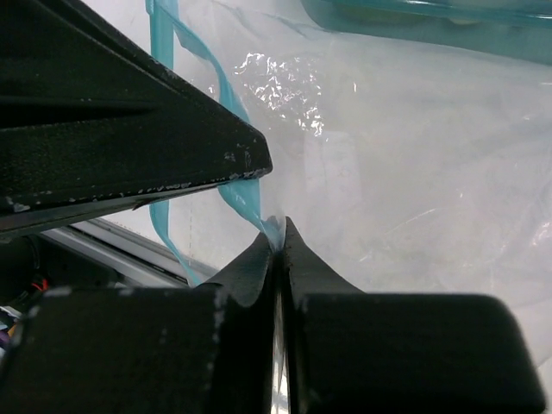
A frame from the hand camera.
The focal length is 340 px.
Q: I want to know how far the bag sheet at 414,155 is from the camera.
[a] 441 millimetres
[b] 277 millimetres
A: b
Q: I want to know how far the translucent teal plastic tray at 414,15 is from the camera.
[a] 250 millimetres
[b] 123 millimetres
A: a
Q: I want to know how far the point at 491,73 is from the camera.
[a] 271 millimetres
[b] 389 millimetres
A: a
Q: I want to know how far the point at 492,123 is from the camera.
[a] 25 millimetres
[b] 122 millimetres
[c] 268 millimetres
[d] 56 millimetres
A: c
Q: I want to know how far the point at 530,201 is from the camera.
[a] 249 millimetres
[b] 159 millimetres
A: a
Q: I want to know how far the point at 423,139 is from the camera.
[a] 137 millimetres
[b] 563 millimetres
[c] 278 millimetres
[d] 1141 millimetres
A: c
